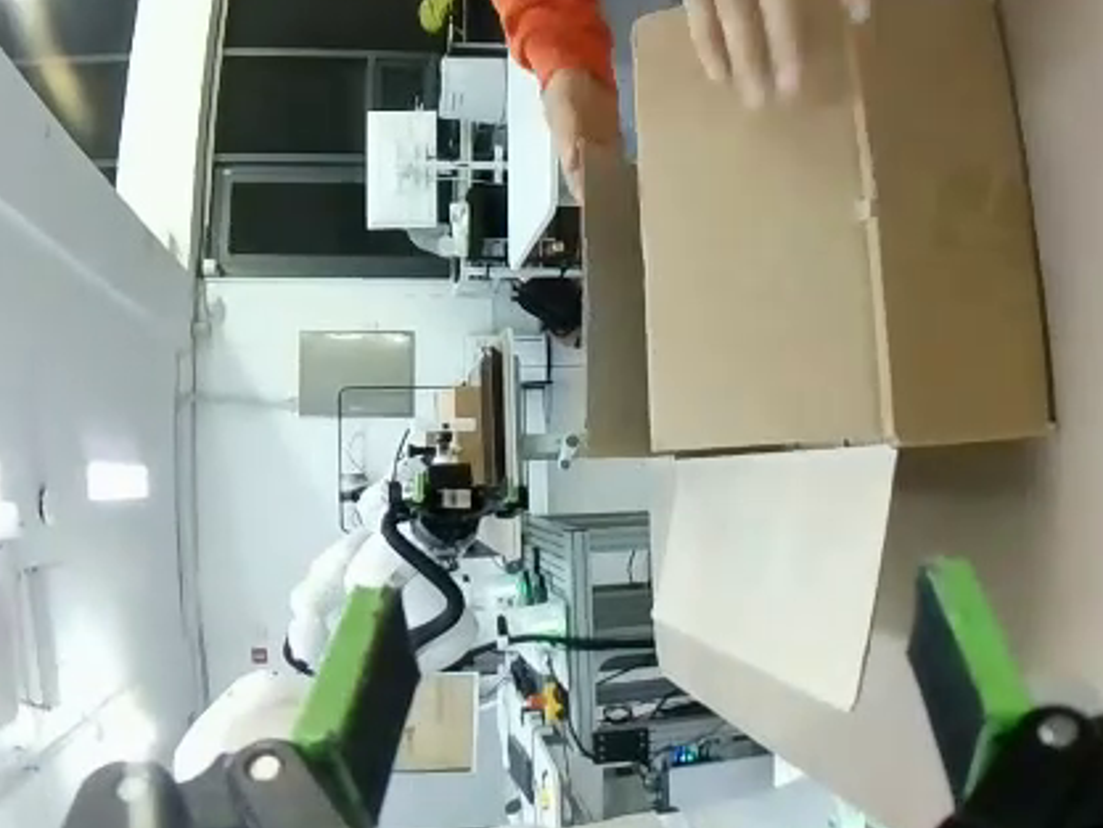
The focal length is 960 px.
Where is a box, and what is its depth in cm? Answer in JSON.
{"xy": [813, 281], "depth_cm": 47.9}
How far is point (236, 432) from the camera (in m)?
4.998
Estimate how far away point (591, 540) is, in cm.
256.3
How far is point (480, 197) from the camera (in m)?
4.819
